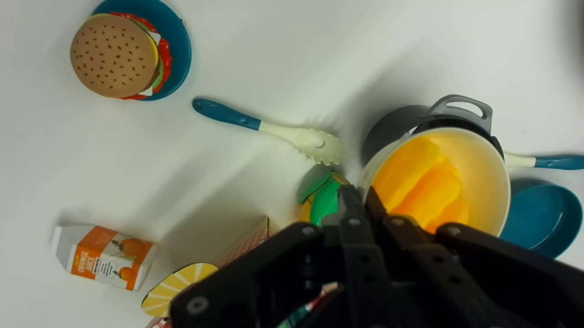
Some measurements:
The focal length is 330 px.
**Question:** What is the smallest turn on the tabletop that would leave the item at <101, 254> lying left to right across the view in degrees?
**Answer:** 21

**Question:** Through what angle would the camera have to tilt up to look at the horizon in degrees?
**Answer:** 70

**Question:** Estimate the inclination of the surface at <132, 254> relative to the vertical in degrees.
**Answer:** 4

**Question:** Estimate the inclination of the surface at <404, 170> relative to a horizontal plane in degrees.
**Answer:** 35

